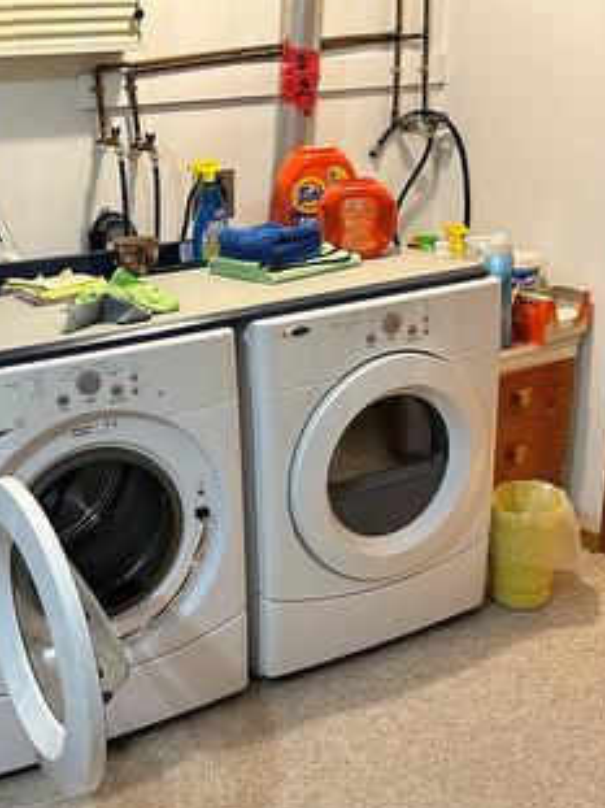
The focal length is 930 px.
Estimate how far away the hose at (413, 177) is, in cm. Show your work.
Edge pixels: (434, 135), (397, 209)
Real span ~ 24.9 cm
Span in pixels = sqrt((434 - 397)**2 + (209 - 135)**2) = 83 px
Distance = focal length * real span / span in pixels = 930 * 24.9 / 83 = 279.0 cm
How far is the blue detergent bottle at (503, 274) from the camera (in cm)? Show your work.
Edge pixels: (503, 234), (502, 347)
Real span ~ 28.7 cm
Span in pixels = sqrt((503 - 502)**2 + (347 - 234)**2) = 113 px
Distance = focal length * real span / span in pixels = 930 * 28.7 / 113 = 236.2 cm
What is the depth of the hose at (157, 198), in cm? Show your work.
Edge pixels: (156, 156), (158, 239)
Real span ~ 21.3 cm
Span in pixels = sqrt((158 - 156)**2 + (239 - 156)**2) = 83 px
Distance = focal length * real span / span in pixels = 930 * 21.3 / 83 = 238.7 cm
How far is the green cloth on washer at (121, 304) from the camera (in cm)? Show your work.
Edge pixels: (64, 321), (179, 303)
Real span ~ 21.5 cm
Span in pixels = sqrt((179 - 64)**2 + (321 - 303)**2) = 116 px
Distance = focal length * real span / span in pixels = 930 * 21.5 / 116 = 172.4 cm
